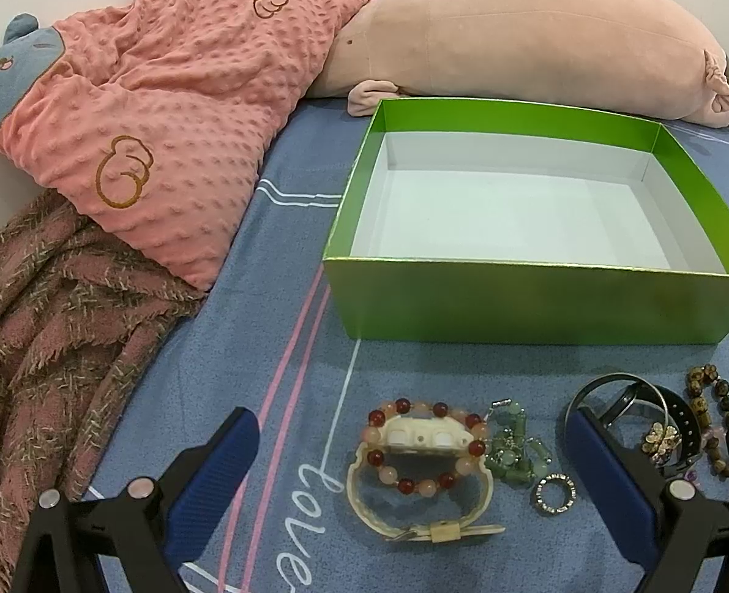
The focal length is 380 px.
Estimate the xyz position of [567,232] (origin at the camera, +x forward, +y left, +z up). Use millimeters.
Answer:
(272, -164, 53)

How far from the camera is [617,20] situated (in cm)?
30.4

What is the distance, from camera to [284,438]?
0.662 ft

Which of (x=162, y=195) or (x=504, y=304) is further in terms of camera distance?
(x=162, y=195)

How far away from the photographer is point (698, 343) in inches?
7.33

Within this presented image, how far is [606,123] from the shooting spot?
0.884 feet

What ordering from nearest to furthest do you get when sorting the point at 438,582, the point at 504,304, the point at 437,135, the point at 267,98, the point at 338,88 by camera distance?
the point at 438,582
the point at 504,304
the point at 437,135
the point at 267,98
the point at 338,88

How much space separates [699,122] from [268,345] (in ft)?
2.325

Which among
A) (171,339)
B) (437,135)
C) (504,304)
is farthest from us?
(437,135)

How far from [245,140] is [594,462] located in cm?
38.4

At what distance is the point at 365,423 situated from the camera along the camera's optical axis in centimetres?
20.2

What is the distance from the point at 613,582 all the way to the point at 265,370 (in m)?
0.239

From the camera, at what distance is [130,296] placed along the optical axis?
25.2 centimetres

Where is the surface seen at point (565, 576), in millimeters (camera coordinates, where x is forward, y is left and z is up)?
(127, -94, -139)

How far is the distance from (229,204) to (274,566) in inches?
10.50

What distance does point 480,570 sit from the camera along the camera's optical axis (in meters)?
0.140

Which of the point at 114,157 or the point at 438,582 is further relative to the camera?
the point at 114,157

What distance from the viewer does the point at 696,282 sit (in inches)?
5.73

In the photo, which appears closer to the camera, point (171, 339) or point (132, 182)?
point (132, 182)

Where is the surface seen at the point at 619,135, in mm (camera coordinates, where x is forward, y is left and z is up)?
(274, -236, 157)

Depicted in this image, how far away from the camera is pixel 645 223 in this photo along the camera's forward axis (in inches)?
10.45

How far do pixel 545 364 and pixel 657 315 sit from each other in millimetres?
77

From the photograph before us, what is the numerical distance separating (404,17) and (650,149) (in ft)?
1.144
